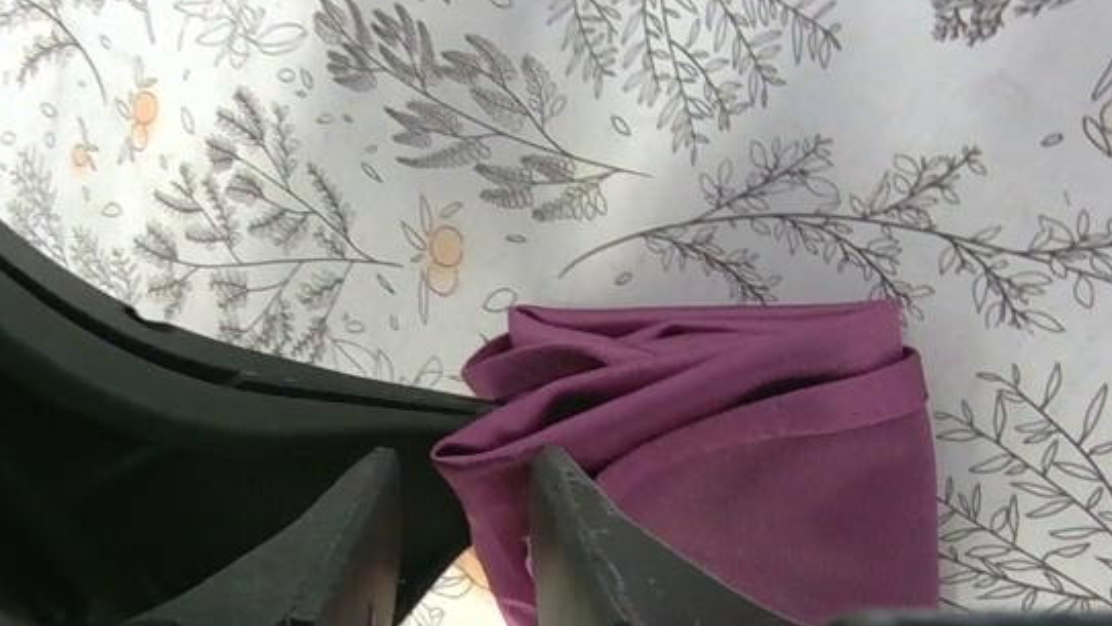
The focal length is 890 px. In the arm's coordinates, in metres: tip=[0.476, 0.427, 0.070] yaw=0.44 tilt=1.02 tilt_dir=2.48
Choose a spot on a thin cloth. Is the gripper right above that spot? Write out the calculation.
Thin cloth: pixel (733, 413)
Where the gripper would land: (475, 463)
Gap right in the image ~ 0.037 m
Gap up in the image ~ 0.008 m
Image right, in the arm's axes = (cos(yaw), sin(yaw)) = (cos(0.44), sin(0.44)) = (0.905, 0.426)
Image up, in the arm's axes = (-sin(yaw), cos(yaw)) = (-0.426, 0.905)
Move = gap right * image right + gap up * image up = 0.037 * (0.905, 0.426) + 0.008 * (-0.426, 0.905) = (0.030, 0.023) m
Goal = tip + move = (0.476, 0.427) + (0.030, 0.023) = (0.506, 0.450) m
Distance to move = sqrt(0.030**2 + 0.023**2) = 0.038 m
Lined up (within 0.02 m)? 0.038 >= 0.02, so no
